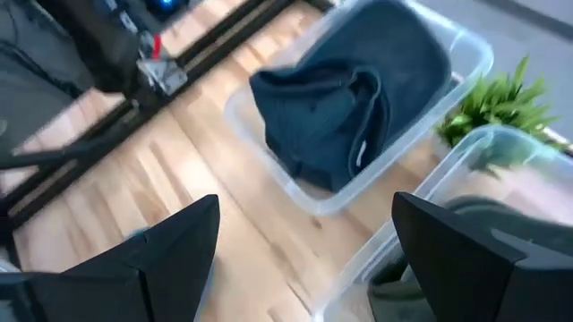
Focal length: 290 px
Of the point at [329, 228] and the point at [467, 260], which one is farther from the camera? the point at [329, 228]
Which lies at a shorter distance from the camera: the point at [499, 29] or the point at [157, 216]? the point at [157, 216]
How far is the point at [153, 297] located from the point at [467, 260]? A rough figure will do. about 74 mm
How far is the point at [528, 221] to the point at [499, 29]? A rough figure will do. about 1507 mm
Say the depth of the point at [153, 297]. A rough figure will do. about 62 mm
